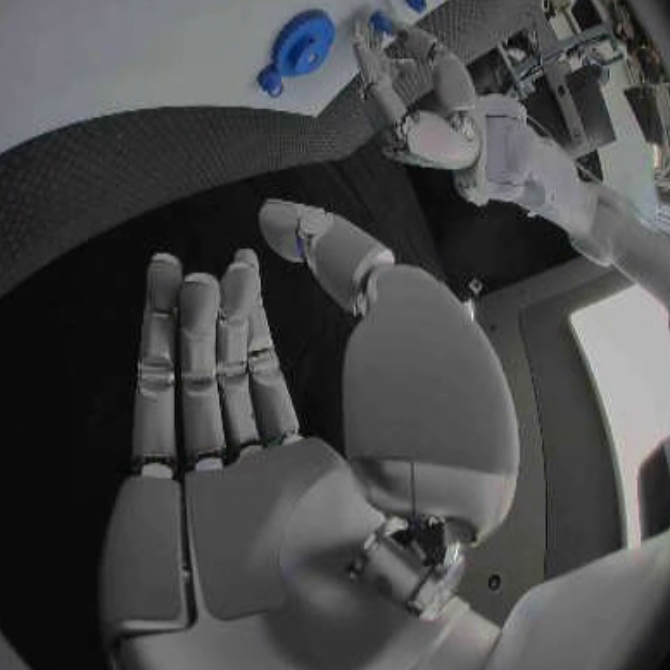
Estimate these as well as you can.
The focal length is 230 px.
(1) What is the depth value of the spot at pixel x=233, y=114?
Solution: It's 18 cm away.
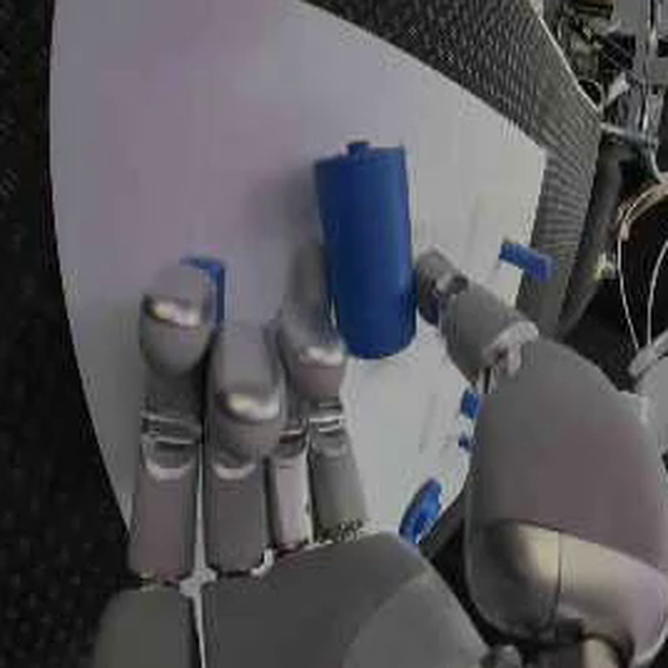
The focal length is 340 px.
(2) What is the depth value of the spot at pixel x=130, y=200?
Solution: It's 9 cm away.
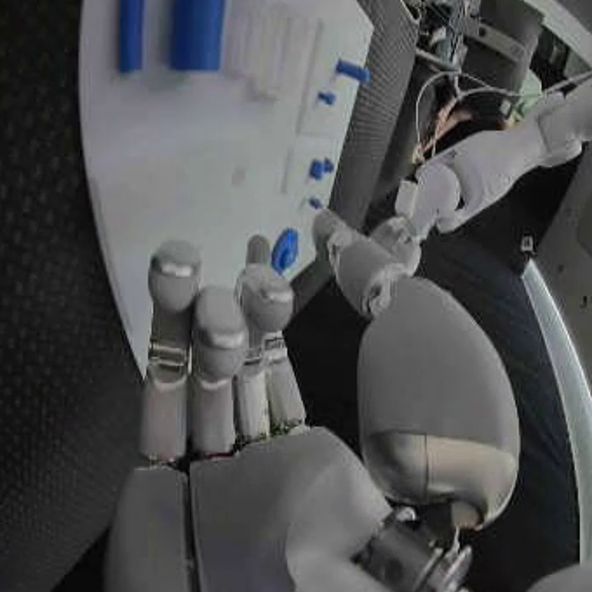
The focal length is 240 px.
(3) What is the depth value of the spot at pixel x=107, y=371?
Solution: It's 17 cm away.
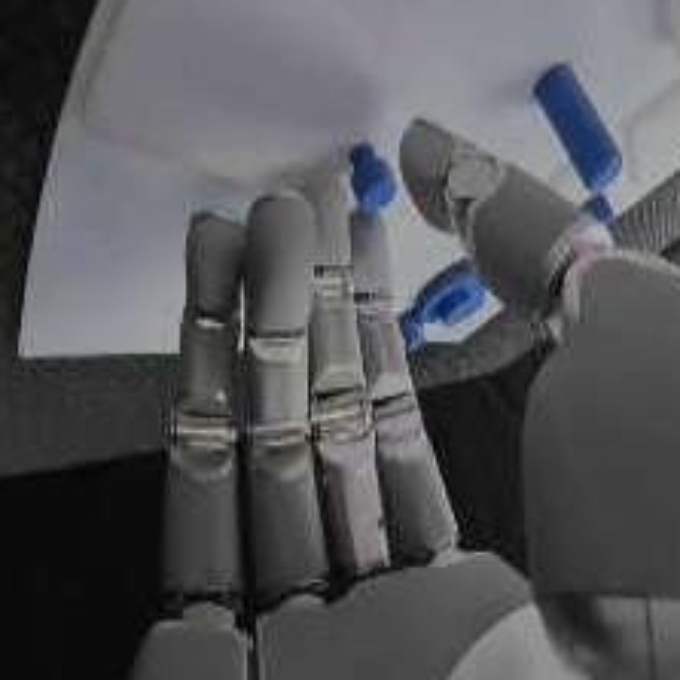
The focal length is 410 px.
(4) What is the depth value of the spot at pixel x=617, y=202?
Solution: It's 27 cm away.
